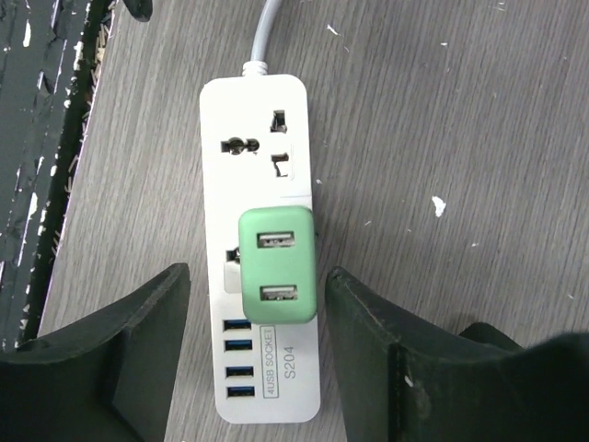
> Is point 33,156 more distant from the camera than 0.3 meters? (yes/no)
No
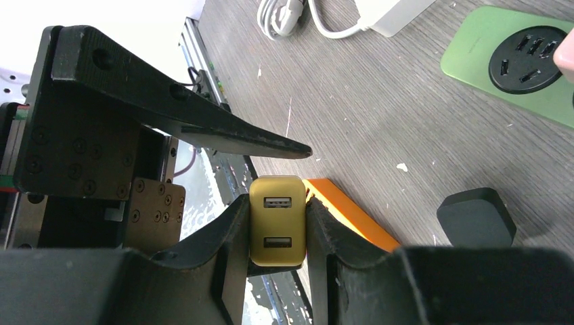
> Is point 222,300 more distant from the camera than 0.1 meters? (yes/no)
No
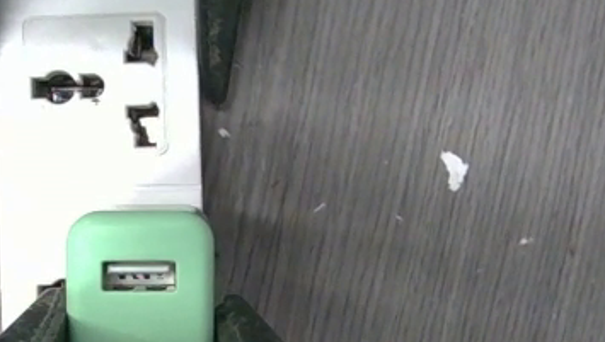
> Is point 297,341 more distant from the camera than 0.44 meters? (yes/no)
No
